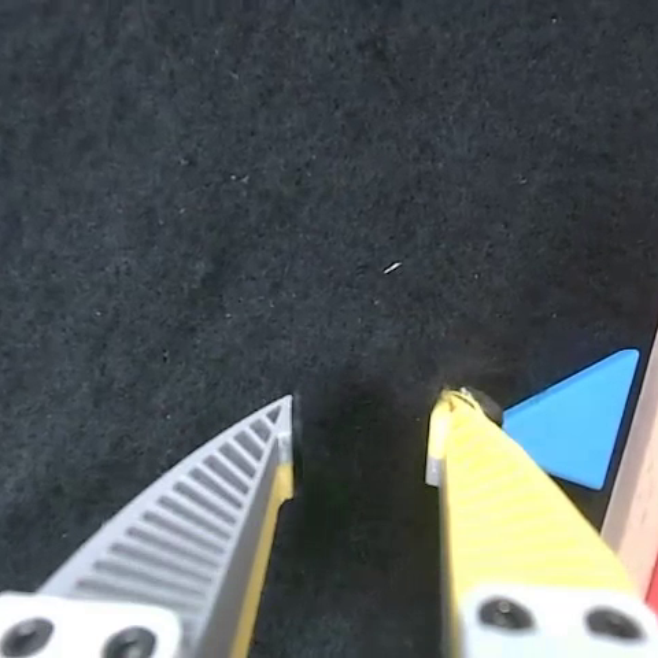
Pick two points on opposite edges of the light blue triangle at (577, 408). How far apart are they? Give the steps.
Physical span ≈ 2.1 cm
Edge pixels: (530, 396), (621, 421)
Span in pixels = √((621 - 530)² + (421 - 396)²) = 94 px
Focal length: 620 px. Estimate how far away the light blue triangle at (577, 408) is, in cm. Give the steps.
Depth = focal length × physical span / span in pixels = 620 × 2.1 / 94 = 13.9 cm
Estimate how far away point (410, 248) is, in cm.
14.7
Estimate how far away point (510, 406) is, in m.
0.147
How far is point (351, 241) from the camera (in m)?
0.146
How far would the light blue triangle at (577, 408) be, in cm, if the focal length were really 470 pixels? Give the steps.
Depth = focal length × physical span / span in pixels = 470 × 2.1 / 94 = 10.5 cm
